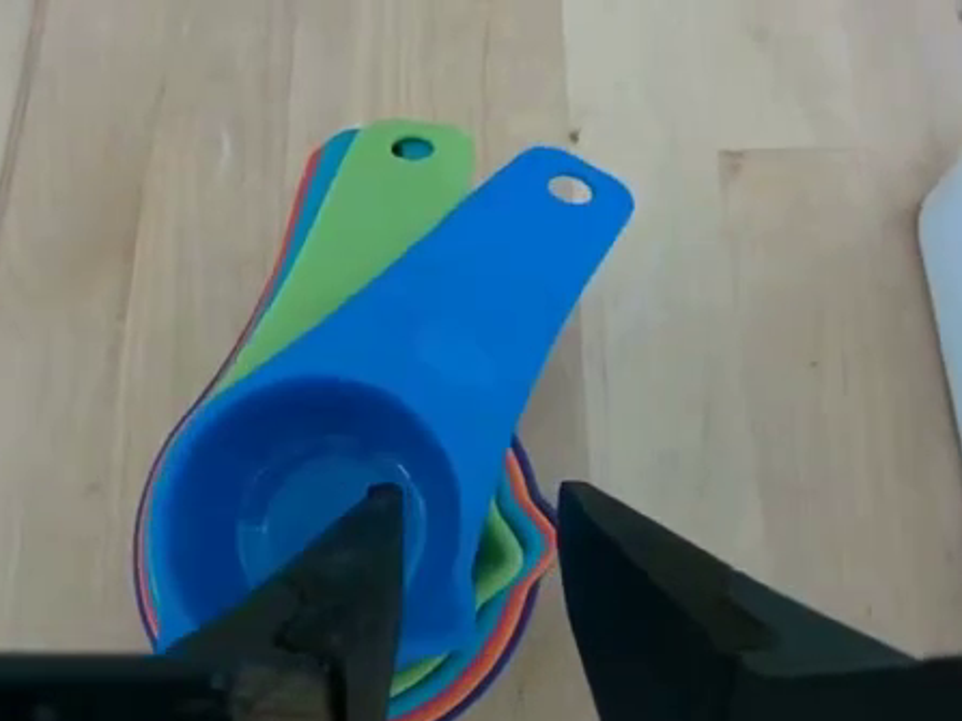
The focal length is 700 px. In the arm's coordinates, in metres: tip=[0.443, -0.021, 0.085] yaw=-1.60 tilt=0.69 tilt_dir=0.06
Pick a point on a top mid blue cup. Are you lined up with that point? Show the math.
Top mid blue cup: at (366, 461)
Spot straight below the gripper: (477, 521)
Offset right in the image ≈ -0.020 m
Offset up in the image ≈ 0.011 m
Image right, in the arm's axes = (cos(yaw), sin(yaw)) = (cos(-1.60), sin(-1.60)) = (-0.029, -1.000)
Image up, in the arm's axes = (-sin(yaw), cos(yaw)) = (1.000, -0.029)
Move = offset right × image right + offset up × image up = -0.020 × (-0.029, -1.000) + 0.011 × (1.000, -0.029) = (0.012, 0.020) m
Target = tip + move = (0.443, -0.021) + (0.012, 0.020) = (0.455, -0.001) m
Distance to move = √(0.012² + 0.020²) = 0.023 m
Lined up (within 0.02 m)? 0.023 ≥ 0.02, so no
